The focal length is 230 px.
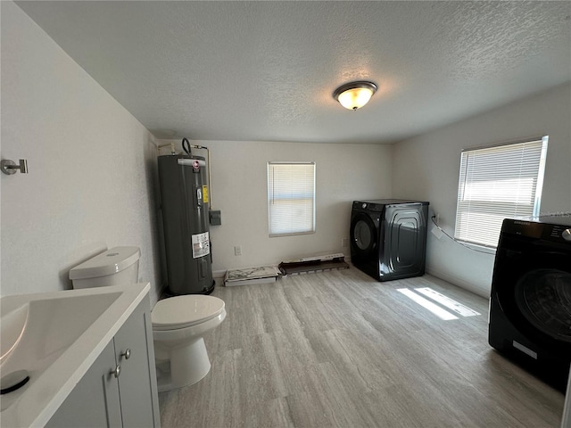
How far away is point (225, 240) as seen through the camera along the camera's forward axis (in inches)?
125

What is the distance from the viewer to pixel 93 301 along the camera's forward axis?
0.83 m

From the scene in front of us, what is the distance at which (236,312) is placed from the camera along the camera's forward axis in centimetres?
228

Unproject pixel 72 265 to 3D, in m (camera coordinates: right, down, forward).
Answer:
(-1.05, 0.25, 1.12)

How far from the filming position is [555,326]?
4.36 ft

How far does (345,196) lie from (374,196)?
51 cm

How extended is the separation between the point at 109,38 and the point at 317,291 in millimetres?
2691

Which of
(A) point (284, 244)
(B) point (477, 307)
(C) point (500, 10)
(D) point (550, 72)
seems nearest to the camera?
(C) point (500, 10)

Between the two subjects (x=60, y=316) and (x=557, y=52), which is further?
(x=557, y=52)

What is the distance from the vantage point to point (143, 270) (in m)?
2.06

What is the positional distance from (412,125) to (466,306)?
2.01m

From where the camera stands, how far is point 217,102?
177 cm

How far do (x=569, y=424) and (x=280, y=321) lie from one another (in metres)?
1.70

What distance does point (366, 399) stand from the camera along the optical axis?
1322 millimetres

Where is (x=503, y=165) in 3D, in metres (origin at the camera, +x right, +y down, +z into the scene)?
(2.11, -0.47, 2.19)

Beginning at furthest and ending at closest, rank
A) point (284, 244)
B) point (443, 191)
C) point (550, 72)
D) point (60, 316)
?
1. point (284, 244)
2. point (443, 191)
3. point (550, 72)
4. point (60, 316)

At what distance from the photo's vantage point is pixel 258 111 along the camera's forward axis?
6.63 feet

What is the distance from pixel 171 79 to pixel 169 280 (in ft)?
6.63

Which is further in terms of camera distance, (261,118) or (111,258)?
(261,118)

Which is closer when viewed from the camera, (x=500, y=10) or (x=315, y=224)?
(x=500, y=10)

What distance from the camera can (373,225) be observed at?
2.91 meters

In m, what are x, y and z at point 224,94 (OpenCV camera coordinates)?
(-0.45, -0.87, 1.65)

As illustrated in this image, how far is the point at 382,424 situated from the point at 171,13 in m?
2.15
